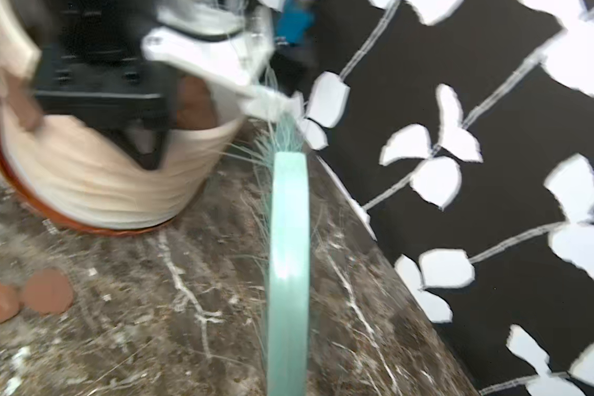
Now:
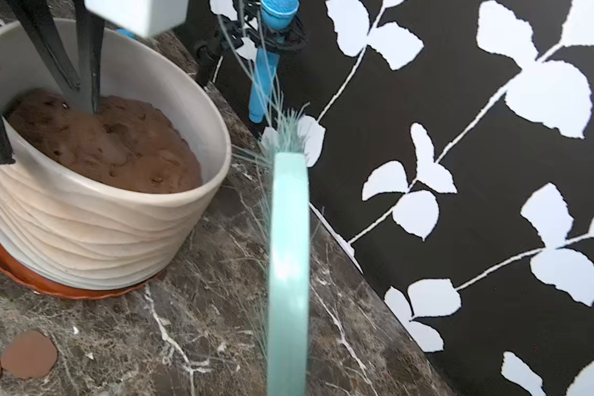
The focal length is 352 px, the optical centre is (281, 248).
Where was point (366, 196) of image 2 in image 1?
[385, 161]
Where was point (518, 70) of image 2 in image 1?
[559, 29]
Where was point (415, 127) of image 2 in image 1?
[442, 88]
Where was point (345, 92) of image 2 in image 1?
[371, 47]
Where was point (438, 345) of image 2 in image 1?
[446, 316]
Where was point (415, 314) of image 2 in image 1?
[425, 283]
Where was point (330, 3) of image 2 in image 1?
out of view
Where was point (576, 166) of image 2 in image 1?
out of view
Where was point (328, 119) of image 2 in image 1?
[352, 76]
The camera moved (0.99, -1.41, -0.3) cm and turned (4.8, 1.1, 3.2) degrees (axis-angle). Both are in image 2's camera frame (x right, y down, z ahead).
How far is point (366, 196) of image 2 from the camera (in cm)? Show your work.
Match in image 1: (385, 161)
Lens distortion: small, but non-square pixels can throw off triangulation
Depth ≈ 64.9 cm
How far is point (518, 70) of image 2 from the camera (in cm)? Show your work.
Match in image 1: (559, 29)
Lens distortion: small, but non-square pixels can throw off triangulation
Depth ≈ 46.1 cm
